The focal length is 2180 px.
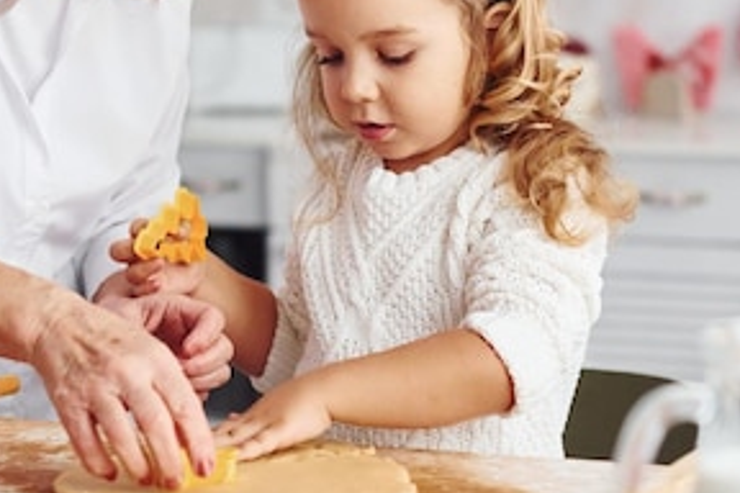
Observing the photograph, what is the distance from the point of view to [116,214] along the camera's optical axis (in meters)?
2.36

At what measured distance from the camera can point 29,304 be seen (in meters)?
1.66

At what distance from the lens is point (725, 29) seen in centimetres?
459

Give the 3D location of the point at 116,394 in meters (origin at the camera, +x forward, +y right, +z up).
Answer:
(1.53, -0.18, -0.10)

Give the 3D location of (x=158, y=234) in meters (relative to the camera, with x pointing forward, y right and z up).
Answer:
(1.82, -0.18, 0.01)

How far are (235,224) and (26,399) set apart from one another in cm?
192

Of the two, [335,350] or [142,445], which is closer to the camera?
[142,445]

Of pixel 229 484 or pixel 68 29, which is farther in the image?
pixel 68 29

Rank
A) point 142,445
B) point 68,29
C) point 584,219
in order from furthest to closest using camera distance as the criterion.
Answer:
point 68,29 → point 584,219 → point 142,445

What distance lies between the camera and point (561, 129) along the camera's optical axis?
6.12ft

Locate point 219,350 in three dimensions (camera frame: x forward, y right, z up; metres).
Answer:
(1.85, -0.13, -0.09)

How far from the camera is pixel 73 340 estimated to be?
62.9 inches

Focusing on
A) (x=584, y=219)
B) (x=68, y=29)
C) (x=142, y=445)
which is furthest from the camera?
(x=68, y=29)

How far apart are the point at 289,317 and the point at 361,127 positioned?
0.25 m

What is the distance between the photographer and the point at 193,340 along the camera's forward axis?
1.85m

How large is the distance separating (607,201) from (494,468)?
29 cm

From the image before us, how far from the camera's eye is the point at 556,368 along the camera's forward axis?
68.8 inches

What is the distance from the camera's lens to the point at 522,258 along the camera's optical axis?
177cm

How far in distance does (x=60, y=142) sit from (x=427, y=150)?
53 cm

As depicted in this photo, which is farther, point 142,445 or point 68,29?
point 68,29

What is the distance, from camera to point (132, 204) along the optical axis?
237cm

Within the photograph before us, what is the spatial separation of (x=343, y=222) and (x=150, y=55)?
1.59 feet

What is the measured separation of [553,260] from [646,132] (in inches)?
97.4
